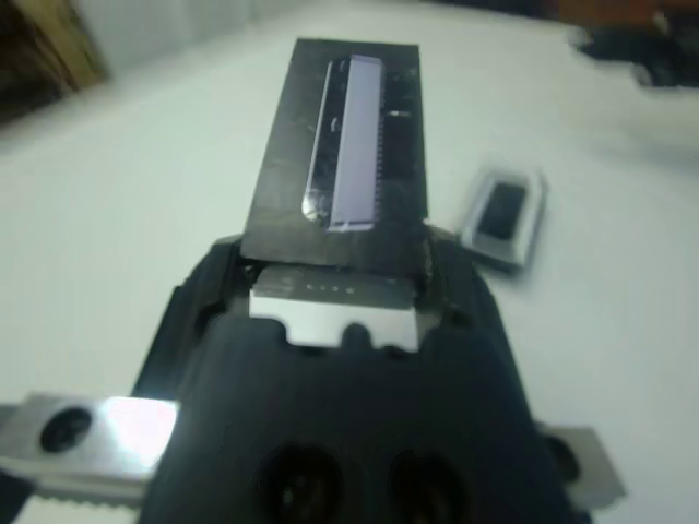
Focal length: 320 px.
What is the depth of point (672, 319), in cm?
20.3
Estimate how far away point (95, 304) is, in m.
0.262
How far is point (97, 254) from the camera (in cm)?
30.7
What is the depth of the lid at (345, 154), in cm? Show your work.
Actual size: about 5.2 cm
Opposite edges: (268, 144), (423, 164)
Size in pixels = sqrt((423 - 268)^2 + (164 - 144)^2) = 156 px
Distance from the camera = focal length * actual size / size in pixels = 320 * 5.2 / 156 = 10.7 cm
